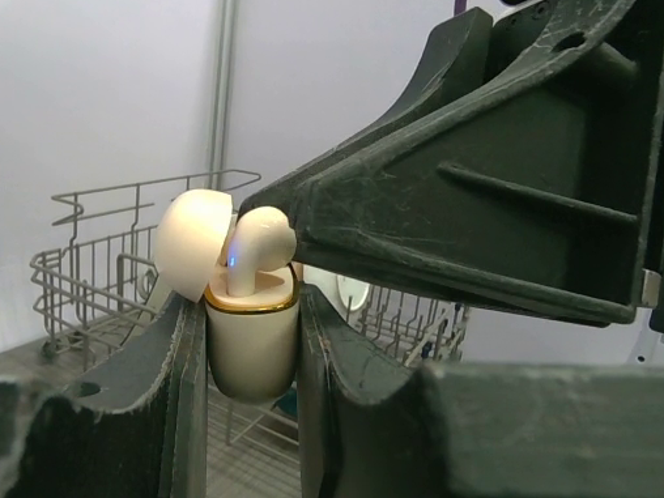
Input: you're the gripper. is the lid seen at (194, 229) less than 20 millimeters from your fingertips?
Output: no
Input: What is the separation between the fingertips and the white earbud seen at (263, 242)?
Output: 39 millimeters
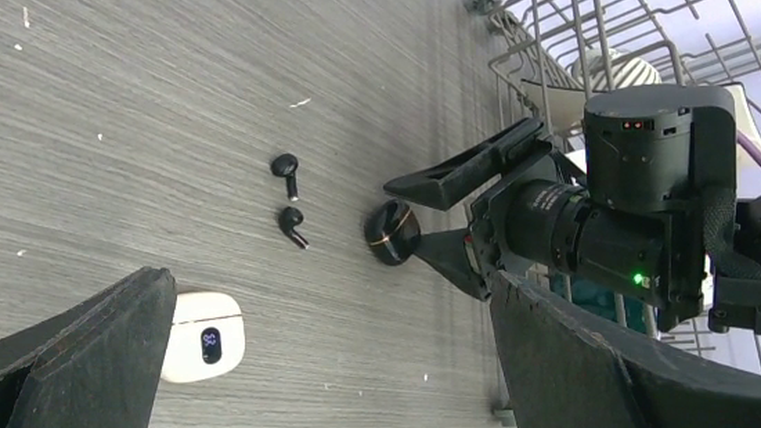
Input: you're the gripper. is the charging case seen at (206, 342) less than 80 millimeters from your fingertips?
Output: no
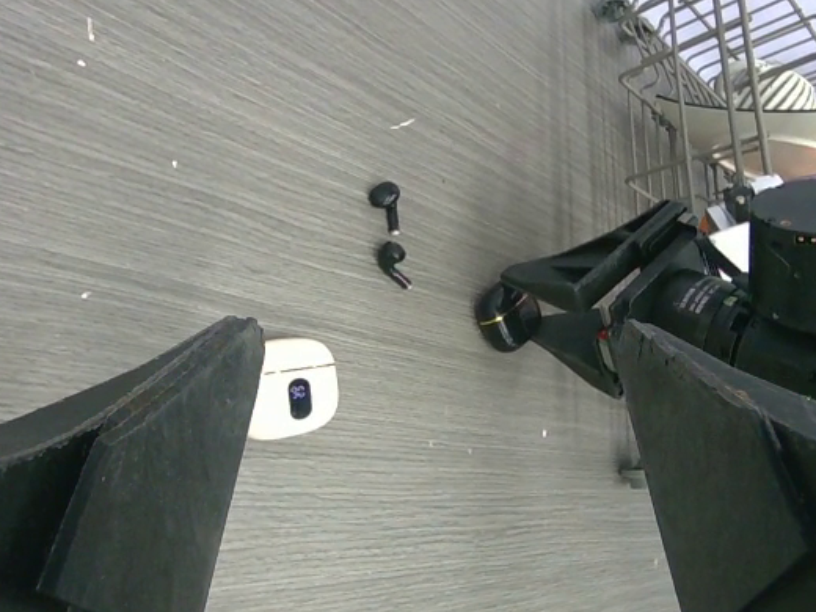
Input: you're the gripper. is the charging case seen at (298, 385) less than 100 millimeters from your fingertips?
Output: no
